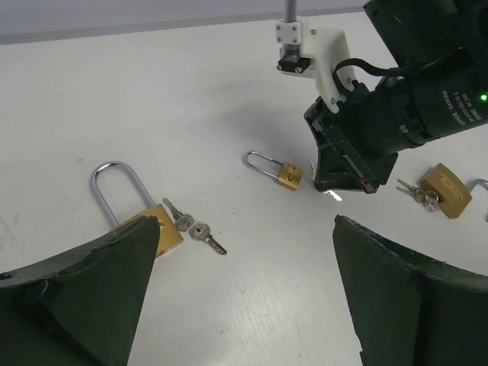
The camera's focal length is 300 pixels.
I need the distance from the fingertips to the brass padlock near column 288, row 178. Give it in mm. Format: JSON
Answer:
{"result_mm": 219}
How far does the hand have to reach forward to get level with the key near column 200, row 230 (mm)? Format: JSON
Answer:
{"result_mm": 84}
In the photo, does the key near column 200, row 230 appear to the left of the hand? Format: JSON
Answer:
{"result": true}
